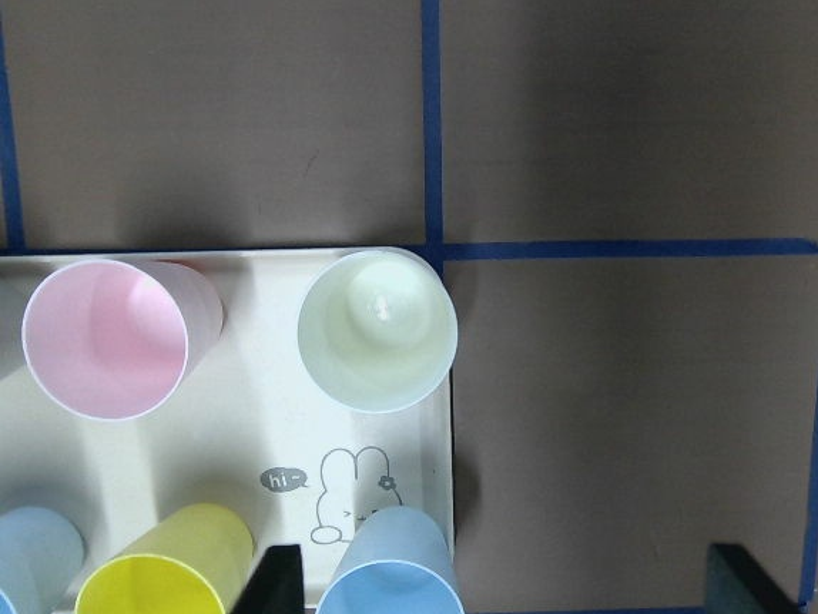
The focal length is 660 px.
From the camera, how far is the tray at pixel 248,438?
397 mm
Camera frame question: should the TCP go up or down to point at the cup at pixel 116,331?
up
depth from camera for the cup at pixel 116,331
359 mm
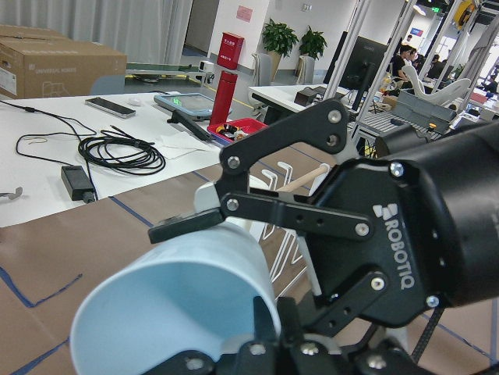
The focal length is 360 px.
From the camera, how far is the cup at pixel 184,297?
200 mm
